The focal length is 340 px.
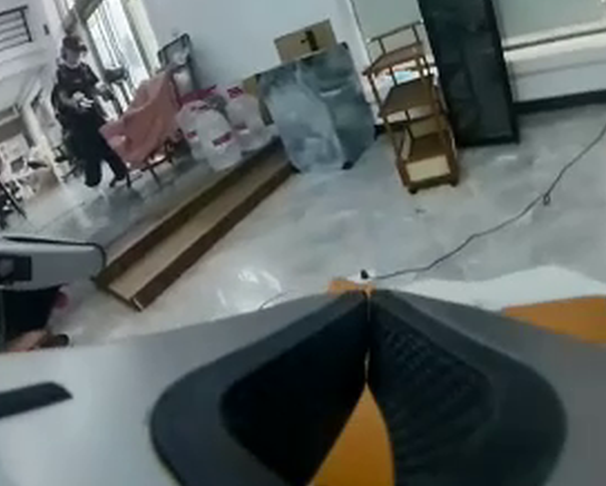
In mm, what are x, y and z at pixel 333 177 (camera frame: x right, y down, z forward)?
(196, -431, 2224)

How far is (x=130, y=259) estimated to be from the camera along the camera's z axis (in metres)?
2.061

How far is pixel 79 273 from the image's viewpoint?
26.3 centimetres

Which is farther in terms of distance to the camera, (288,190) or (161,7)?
(161,7)

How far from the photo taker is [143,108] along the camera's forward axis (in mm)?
2606

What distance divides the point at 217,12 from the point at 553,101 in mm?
2906

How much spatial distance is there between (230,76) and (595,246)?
3162mm

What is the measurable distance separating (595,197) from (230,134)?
2.460m

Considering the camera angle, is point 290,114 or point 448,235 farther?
point 290,114

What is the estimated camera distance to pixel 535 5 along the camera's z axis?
1.423 meters

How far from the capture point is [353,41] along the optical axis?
2.183 m

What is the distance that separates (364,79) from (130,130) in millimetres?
1962

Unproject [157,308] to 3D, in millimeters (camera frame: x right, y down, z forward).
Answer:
(-742, 355, 1772)

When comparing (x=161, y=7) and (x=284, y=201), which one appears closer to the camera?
(x=284, y=201)

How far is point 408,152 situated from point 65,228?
9.590 feet

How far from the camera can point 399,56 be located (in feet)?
4.573

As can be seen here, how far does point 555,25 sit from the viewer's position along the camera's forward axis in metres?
1.438

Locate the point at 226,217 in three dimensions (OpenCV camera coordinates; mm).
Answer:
(-486, -150, 2171)

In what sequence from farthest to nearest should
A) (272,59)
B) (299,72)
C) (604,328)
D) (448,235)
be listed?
(272,59) → (299,72) → (448,235) → (604,328)

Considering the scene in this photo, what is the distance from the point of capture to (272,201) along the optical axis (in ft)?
7.548

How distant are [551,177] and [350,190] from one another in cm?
110.2

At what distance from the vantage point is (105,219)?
2.585 metres

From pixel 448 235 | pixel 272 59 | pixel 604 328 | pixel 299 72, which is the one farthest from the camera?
pixel 272 59
